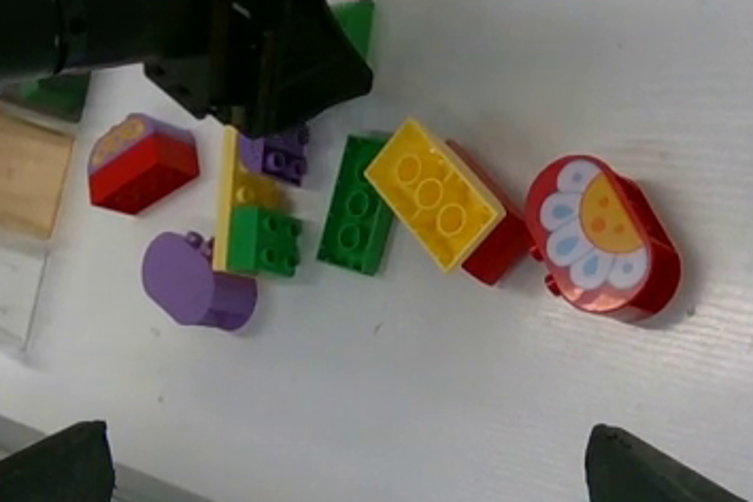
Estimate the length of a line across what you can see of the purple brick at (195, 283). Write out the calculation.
Real size: about 6.8 cm
Edge pixels: (152, 244), (243, 327)
Size in the image = sqrt((243 - 152)^2 + (327 - 244)^2) = 123 px
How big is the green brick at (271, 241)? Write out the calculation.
Real size: about 3.4 cm
Edge pixels: (231, 239), (299, 243)
Size in the image = sqrt((299 - 231)^2 + (243 - 239)^2) = 68 px
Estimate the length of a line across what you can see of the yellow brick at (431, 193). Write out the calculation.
Real size: about 3.5 cm
Edge pixels: (402, 221), (464, 164)
Size in the image = sqrt((464 - 402)^2 + (221 - 164)^2) = 84 px
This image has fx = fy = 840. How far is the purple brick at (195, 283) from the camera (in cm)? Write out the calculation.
Distance from the camera = focal length * real size / size in the image = 840 * 6.8 / 123 = 46.4 cm
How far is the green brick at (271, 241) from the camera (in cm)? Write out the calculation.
Distance from the camera = focal length * real size / size in the image = 840 * 3.4 / 68 = 42.0 cm
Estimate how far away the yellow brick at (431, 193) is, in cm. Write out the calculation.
Distance from the camera = focal length * real size / size in the image = 840 * 3.5 / 84 = 35.0 cm
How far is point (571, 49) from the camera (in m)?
0.348
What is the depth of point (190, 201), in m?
0.487
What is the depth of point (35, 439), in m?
0.573
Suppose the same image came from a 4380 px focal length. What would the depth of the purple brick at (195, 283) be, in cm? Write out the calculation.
Distance from the camera = focal length * real size / size in the image = 4380 * 6.8 / 123 = 242.1 cm
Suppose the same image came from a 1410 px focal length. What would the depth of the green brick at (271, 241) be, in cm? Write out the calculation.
Distance from the camera = focal length * real size / size in the image = 1410 * 3.4 / 68 = 70.5 cm
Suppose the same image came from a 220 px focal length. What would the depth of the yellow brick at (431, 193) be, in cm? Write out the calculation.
Distance from the camera = focal length * real size / size in the image = 220 * 3.5 / 84 = 9.2 cm
